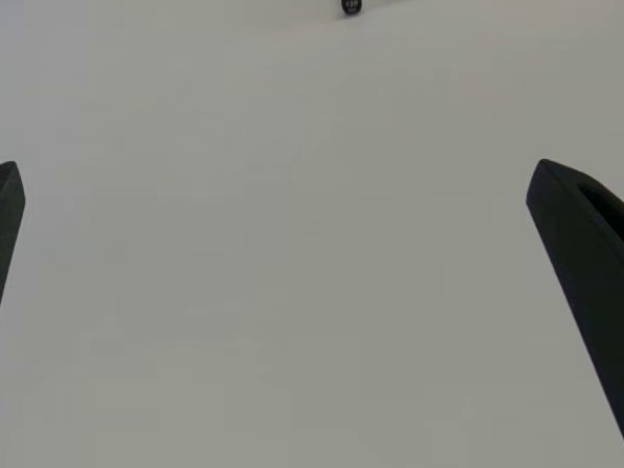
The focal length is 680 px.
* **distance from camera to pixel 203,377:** 28.9 cm
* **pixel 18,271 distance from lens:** 34.6 cm
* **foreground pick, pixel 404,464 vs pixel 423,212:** pixel 404,464
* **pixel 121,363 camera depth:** 29.9 cm
